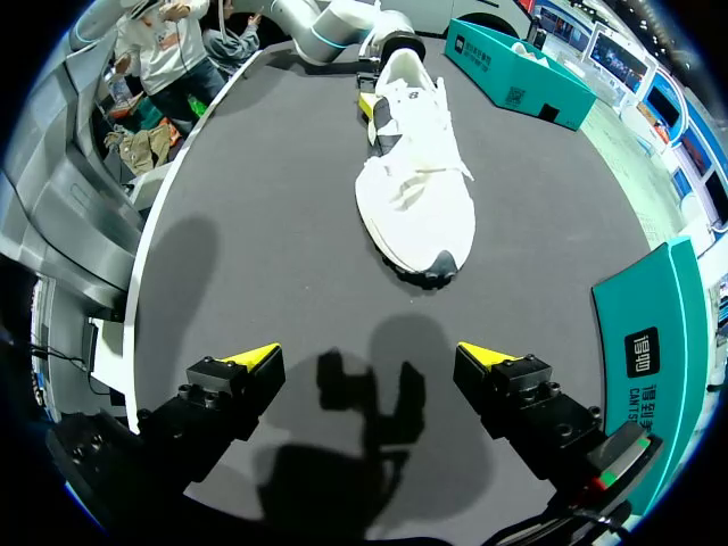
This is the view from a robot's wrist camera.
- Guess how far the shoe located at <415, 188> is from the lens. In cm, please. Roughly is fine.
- 21 cm
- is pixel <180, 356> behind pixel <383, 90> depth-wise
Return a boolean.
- false
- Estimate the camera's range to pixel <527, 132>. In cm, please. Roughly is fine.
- 35 cm
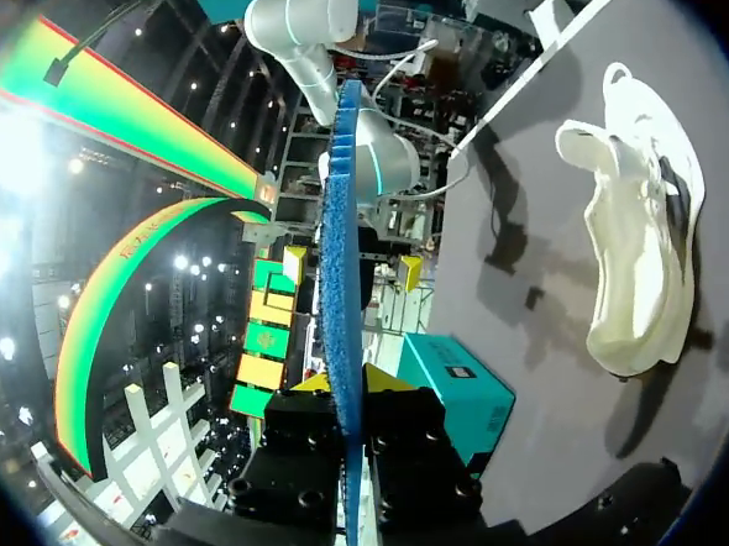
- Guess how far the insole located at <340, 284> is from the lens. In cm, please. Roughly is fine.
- 6 cm
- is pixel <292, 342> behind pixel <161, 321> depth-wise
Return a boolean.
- true
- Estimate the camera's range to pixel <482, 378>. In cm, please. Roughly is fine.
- 43 cm
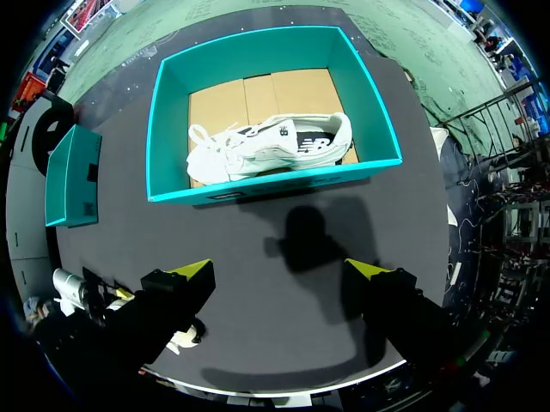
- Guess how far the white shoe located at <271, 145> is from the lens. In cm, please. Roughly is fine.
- 24 cm
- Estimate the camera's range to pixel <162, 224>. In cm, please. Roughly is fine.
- 35 cm
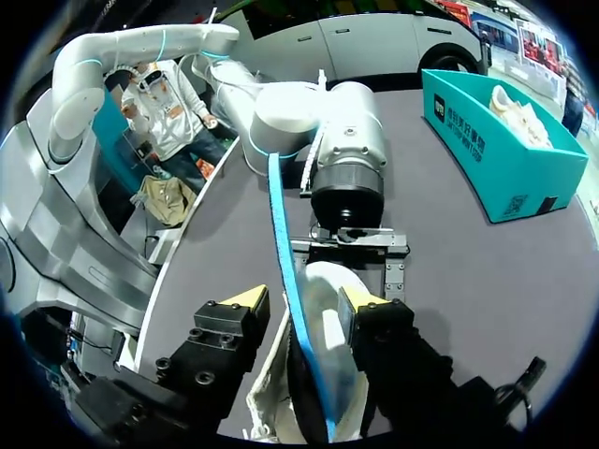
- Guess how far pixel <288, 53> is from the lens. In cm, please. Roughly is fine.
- 173 cm
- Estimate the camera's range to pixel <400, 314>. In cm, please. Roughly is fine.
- 8 cm
